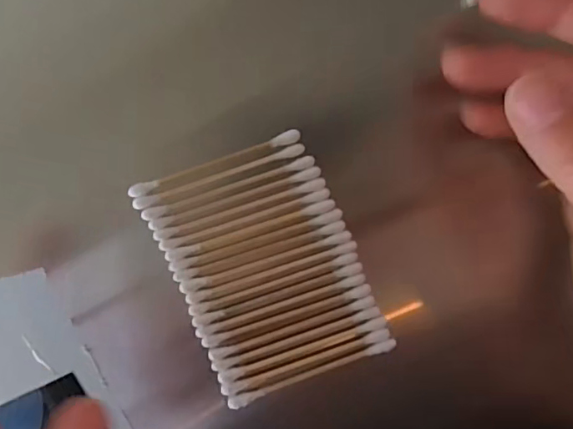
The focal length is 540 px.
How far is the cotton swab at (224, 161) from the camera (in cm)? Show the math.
Opposite edges: (128, 195), (300, 135)
Physical size ≈ 7.3 cm
Size in pixels = sqrt((300 - 128)^2 + (195 - 135)^2) = 182 px
Depth = focal length * physical size / size in pixels = 540 * 7.3 / 182 = 21.7 cm
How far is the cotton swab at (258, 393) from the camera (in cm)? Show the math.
Opposite edges: (227, 405), (395, 340)
Physical size ≈ 7.4 cm
Size in pixels = sqrt((395 - 227)^2 + (405 - 340)^2) = 180 px
Depth = focal length * physical size / size in pixels = 540 * 7.4 / 180 = 22.2 cm
